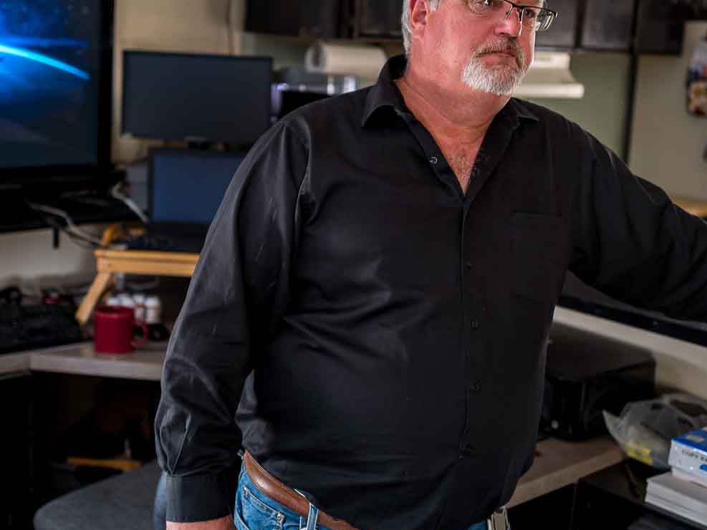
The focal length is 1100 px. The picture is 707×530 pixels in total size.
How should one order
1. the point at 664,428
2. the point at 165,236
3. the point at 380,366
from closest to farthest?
1. the point at 380,366
2. the point at 664,428
3. the point at 165,236

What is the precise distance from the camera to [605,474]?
7.21 feet

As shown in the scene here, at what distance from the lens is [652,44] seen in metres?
4.76

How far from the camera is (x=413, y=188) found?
5.20ft

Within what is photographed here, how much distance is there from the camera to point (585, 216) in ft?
5.71

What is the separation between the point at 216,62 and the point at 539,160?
1.70 meters

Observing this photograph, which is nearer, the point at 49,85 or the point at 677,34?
the point at 49,85

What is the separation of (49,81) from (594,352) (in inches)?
65.9

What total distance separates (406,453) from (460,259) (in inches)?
11.2

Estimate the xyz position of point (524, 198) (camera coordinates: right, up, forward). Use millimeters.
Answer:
(258, 100, 1653)

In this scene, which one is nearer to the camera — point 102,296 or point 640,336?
point 640,336

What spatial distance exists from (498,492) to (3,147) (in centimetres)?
193

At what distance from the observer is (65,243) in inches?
134

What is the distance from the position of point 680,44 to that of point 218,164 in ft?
8.98

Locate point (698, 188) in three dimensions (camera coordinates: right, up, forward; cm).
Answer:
(158, 35, 502)

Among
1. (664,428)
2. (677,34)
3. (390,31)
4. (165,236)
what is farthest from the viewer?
(677,34)

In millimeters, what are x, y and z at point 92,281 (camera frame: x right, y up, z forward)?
(-796, -51, 3377)

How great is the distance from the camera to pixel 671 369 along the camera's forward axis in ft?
8.02

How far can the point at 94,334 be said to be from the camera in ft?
9.08

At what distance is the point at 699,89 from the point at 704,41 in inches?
8.3

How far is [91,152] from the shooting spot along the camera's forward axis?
3201mm

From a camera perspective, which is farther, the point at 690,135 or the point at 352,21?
the point at 690,135

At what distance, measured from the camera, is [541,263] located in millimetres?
1651
